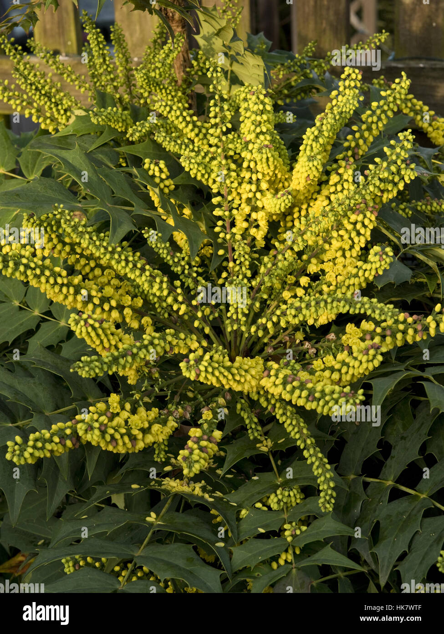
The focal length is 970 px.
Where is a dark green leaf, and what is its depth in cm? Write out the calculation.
Position in the image: (181, 566)
Endpoints: (143, 550), (220, 583)
Size in the image = √((220 − 143)² + (583 − 550)²) = 84 px
Real size ≈ 7.8 cm
Distance = focal length × real size / size in the image = 970 × 7.8 / 84 = 90.1 cm
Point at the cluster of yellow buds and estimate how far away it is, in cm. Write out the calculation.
Position in the image: (200, 446)
Endpoints: (187, 476), (210, 409)
Size in the image = √((210 − 187)² + (476 − 409)²) = 71 px
Real size ≈ 6.9 cm
Distance = focal length × real size / size in the image = 970 × 6.9 / 71 = 94.3 cm
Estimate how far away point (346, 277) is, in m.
1.01
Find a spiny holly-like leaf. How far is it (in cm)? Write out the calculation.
Position in the image: (86, 551)
Endpoints: (35, 558), (135, 546)
Size in the image = √((135 − 35)² + (558 − 546)²) = 101 px
Real size ≈ 9.6 cm
Distance = focal length × real size / size in the image = 970 × 9.6 / 101 = 92.2 cm
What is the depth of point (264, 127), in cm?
102.0
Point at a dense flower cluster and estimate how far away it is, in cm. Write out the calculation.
Position in the image: (101, 432)
Endpoints: (7, 447), (180, 416)
Size in the image = √((180 − 7)² + (447 − 416)²) = 176 px
Real size ≈ 16.6 cm
Distance = focal length × real size / size in the image = 970 × 16.6 / 176 = 91.5 cm
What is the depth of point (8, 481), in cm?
94.9
